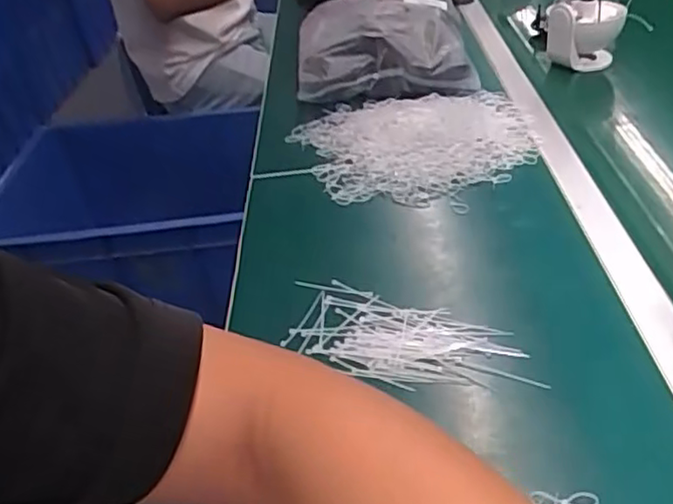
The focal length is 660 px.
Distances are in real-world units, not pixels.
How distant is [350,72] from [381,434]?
74.3 centimetres

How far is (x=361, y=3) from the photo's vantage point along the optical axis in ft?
3.388

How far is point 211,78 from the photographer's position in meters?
1.488

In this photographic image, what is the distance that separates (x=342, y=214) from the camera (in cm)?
73.6

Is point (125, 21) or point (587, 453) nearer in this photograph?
point (587, 453)

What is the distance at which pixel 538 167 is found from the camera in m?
0.762

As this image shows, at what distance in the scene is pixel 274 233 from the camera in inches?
28.50

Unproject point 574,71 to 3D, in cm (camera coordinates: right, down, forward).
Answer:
(38.1, -28.9, 100.8)

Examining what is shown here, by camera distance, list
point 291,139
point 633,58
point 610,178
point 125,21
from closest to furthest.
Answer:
point 610,178
point 291,139
point 633,58
point 125,21

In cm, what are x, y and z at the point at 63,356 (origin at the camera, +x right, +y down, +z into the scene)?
(-9.8, 3.9, 26.3)

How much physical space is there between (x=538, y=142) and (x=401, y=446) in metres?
0.597

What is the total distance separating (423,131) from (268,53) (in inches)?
33.73

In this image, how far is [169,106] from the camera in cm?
154.6

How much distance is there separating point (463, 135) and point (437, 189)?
0.110 m

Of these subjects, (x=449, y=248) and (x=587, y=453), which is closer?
(x=587, y=453)

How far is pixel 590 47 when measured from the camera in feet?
3.213

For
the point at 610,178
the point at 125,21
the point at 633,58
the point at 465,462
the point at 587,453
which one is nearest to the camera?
the point at 465,462

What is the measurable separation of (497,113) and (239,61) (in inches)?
29.93

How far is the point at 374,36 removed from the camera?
948 mm

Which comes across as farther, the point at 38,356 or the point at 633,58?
the point at 633,58

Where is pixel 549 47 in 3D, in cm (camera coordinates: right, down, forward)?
(34.9, -33.5, 104.1)

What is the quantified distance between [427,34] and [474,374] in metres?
0.637

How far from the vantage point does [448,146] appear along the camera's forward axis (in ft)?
2.589
